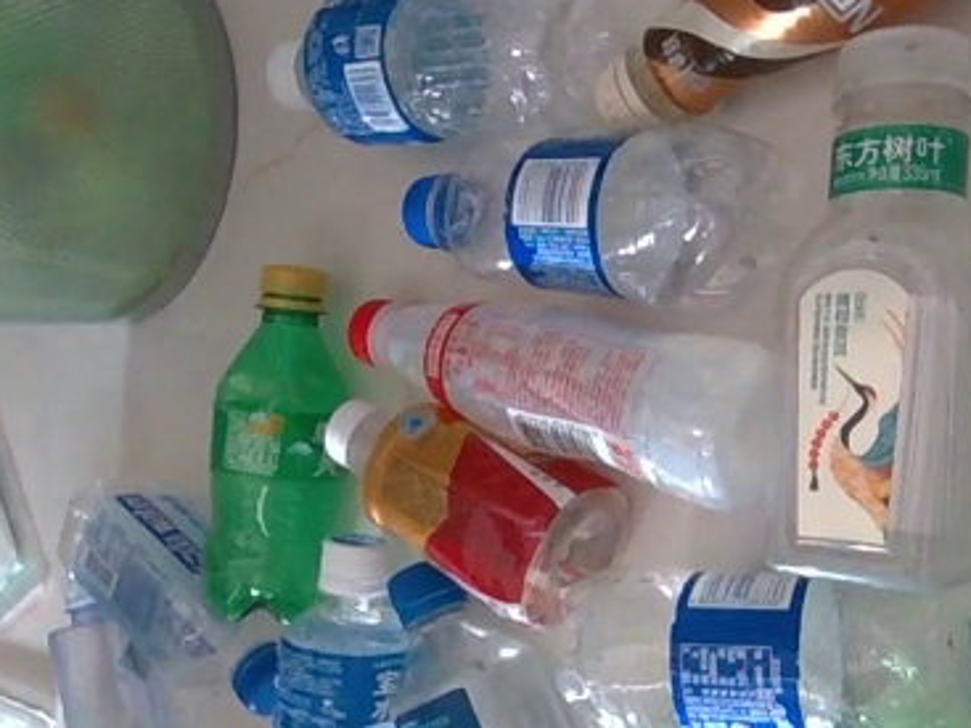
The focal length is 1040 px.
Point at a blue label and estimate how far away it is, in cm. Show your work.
Location: (739, 620)
Edges: (670, 656), (797, 658)
Apparent size = √((797 − 670)² + (658 − 656)²) = 127 px
Real size ≈ 4.0 cm
Depth = focal length × real size ÷ apparent size = 1040 × 4.0 ÷ 127 = 32.8 cm
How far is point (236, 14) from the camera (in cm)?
53.7
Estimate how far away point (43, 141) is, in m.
0.444
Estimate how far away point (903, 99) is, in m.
0.298
